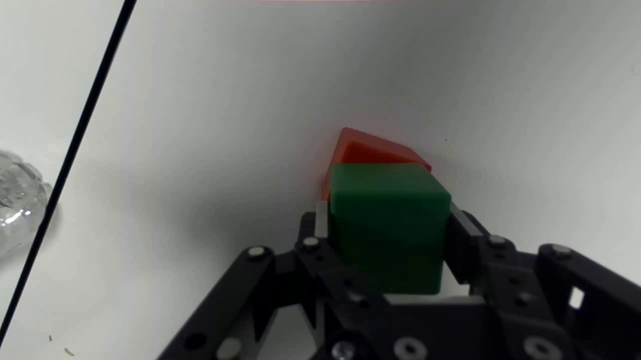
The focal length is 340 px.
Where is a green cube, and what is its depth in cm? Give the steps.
Position in the image: (390, 185)
Endpoints: (334, 228), (444, 228)
Apparent size = 444 - 334 = 110 px
Physical size ≈ 4.8 cm
Depth = focal length * physical size / apparent size = 340 * 4.8 / 110 = 14.8 cm
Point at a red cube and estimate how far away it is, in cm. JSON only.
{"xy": [370, 149], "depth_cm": 19.5}
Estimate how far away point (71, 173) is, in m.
0.247
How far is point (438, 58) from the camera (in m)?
0.217
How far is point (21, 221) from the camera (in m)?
0.219
